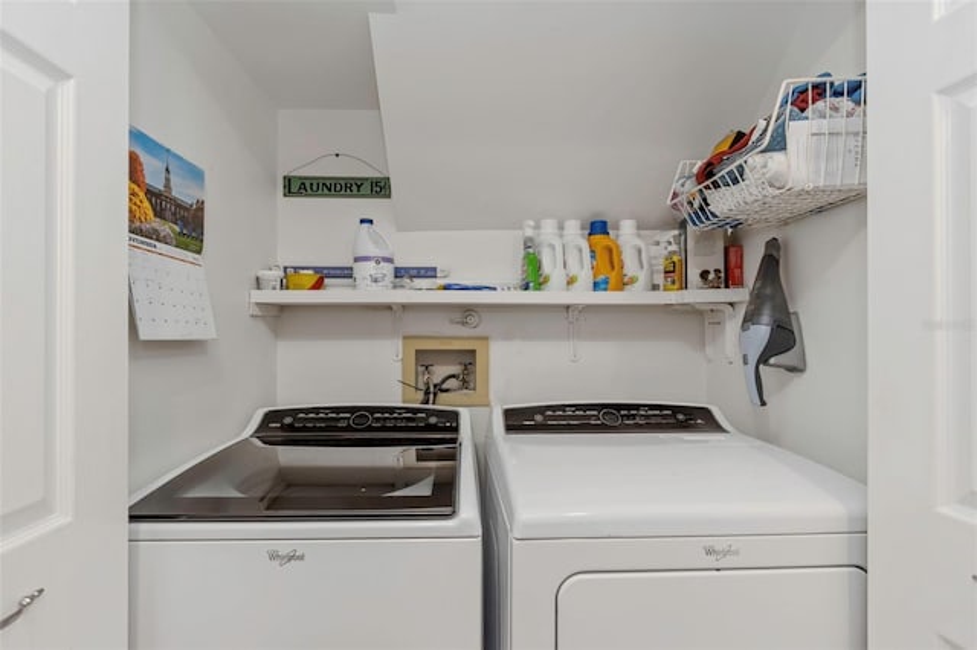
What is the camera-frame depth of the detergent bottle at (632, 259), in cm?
198.5
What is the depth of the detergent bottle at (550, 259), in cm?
196.1
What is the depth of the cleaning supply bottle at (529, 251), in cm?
200.6
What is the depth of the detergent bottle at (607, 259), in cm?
195.0
